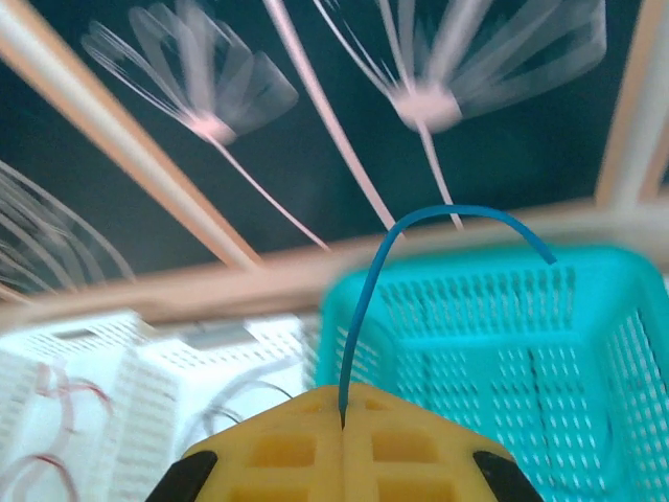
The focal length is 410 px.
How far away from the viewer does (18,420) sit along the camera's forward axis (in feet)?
1.869

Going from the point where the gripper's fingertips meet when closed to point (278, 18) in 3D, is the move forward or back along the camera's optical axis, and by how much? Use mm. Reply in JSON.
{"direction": "forward", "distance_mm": 129}

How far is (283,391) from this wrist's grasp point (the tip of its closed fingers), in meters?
0.386

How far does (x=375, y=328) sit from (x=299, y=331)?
0.079 meters

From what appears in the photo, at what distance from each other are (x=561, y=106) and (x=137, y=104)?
27.6 cm

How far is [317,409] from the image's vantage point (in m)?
0.080

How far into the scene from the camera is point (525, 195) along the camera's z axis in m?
0.329

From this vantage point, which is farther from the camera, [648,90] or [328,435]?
[648,90]

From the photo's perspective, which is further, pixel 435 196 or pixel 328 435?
pixel 435 196

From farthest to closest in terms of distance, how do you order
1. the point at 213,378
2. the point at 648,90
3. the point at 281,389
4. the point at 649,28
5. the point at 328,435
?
the point at 213,378
the point at 281,389
the point at 648,90
the point at 649,28
the point at 328,435

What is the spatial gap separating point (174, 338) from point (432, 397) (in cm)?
28.0

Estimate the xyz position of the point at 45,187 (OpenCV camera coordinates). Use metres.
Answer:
(-0.247, -0.058, 0.349)

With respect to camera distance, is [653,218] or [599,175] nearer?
[599,175]

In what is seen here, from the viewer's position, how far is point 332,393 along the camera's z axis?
3.33 inches

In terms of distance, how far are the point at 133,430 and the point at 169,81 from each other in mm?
350

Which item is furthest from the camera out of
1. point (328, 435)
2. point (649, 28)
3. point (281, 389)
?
point (281, 389)

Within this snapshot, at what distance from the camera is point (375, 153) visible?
0.985 feet

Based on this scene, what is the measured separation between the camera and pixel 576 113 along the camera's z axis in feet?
0.865

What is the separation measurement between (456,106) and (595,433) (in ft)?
0.954

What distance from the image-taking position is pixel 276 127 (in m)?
0.284

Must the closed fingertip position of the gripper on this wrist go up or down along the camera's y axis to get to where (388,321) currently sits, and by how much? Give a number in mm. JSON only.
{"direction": "down", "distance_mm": 32}

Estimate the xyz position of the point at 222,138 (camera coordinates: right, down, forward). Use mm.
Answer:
(-80, -84, 295)

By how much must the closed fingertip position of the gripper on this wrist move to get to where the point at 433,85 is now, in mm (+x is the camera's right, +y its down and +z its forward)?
(59, -139, 159)

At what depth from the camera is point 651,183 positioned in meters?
0.312

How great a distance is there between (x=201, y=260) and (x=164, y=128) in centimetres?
17.8

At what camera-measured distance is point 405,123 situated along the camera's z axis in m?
0.277

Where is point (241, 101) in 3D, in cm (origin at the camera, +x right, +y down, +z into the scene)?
(-6.0, -10.0, 26.8)
